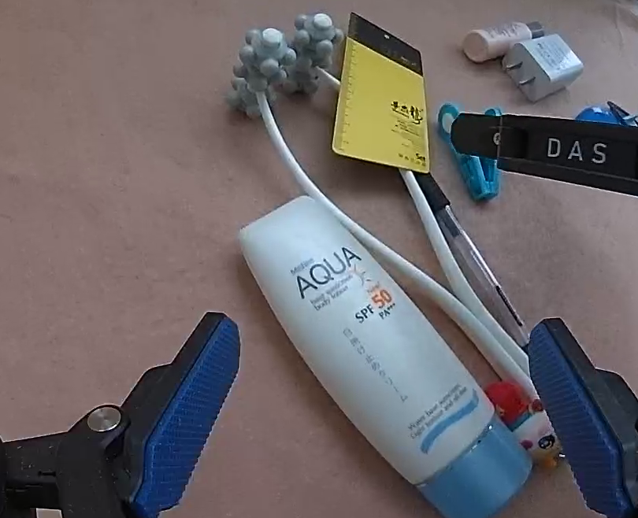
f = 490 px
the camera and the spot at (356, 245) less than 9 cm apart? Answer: No
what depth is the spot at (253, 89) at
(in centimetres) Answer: It's 19.6 cm away.
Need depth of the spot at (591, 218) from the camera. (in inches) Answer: Roughly 9.8 in.
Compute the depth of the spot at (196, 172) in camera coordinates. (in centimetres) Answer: 20.1 cm from the camera.
